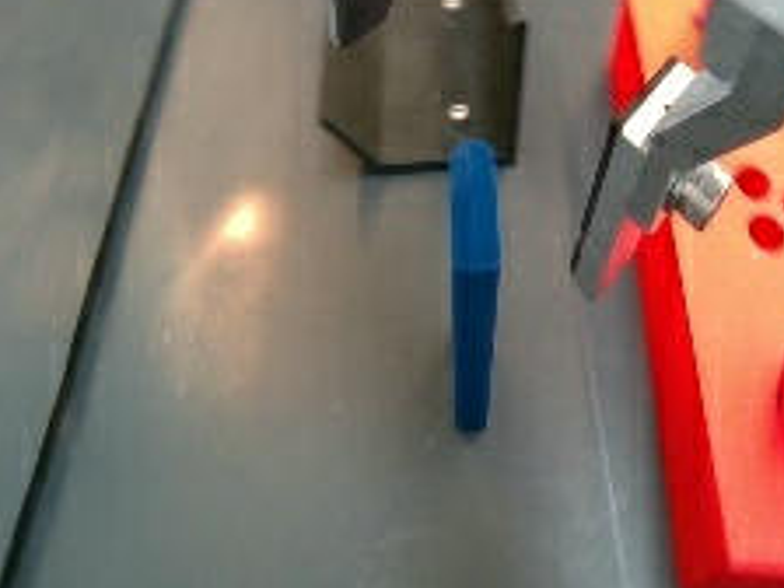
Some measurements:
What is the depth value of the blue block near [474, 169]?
Approx. 0.181 metres.
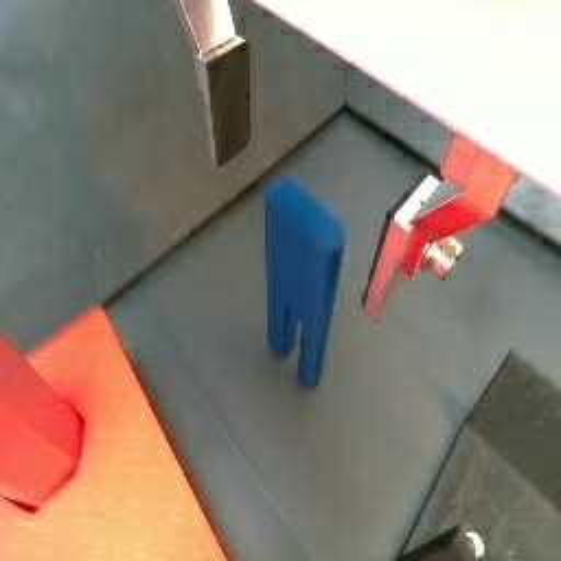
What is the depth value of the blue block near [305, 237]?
Approx. 0.141 metres.
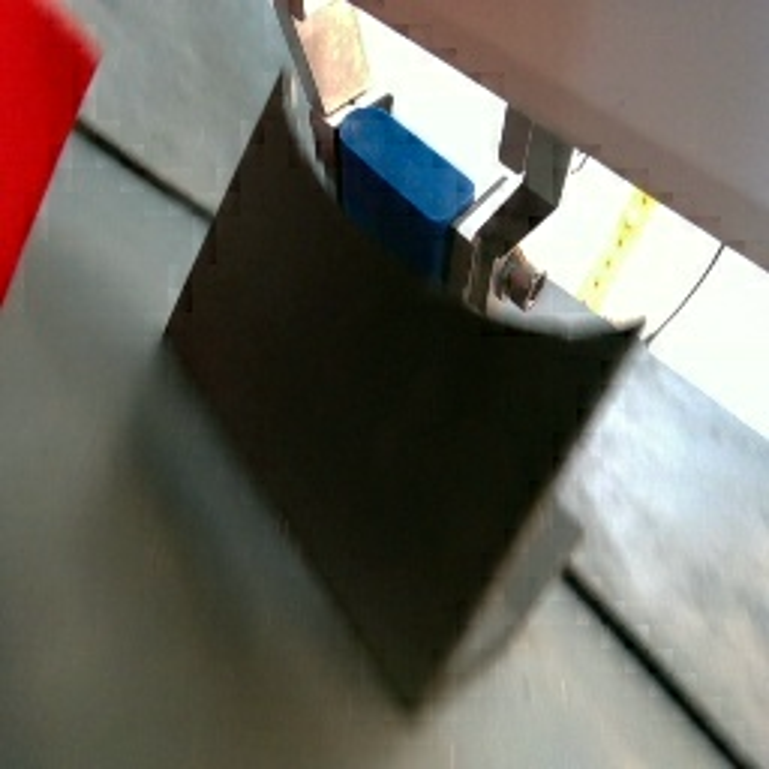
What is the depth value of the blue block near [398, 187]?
Approx. 0.113 metres.
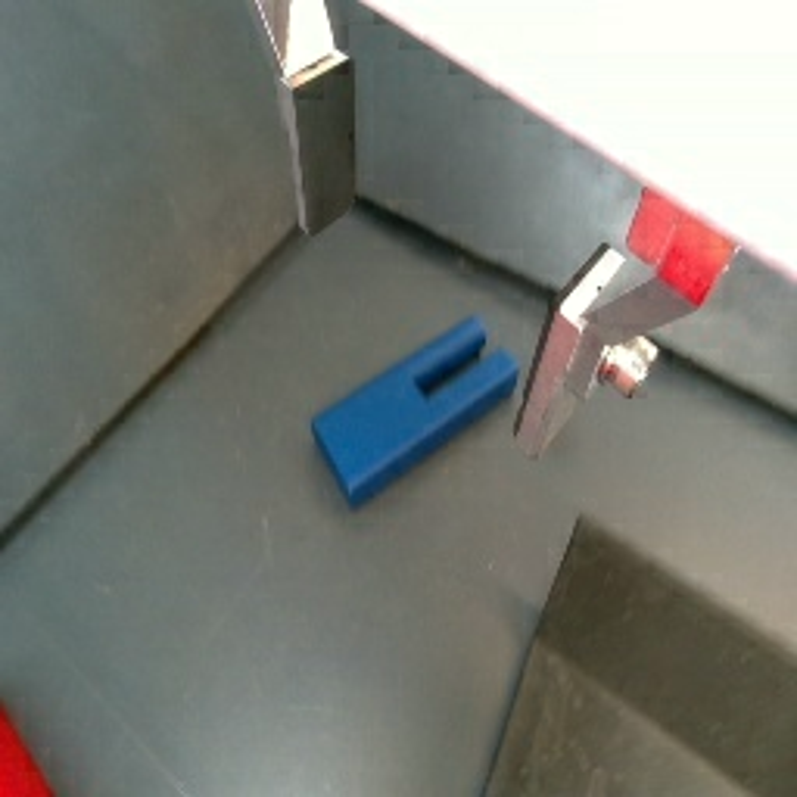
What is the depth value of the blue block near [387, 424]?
Approx. 0.228 metres.
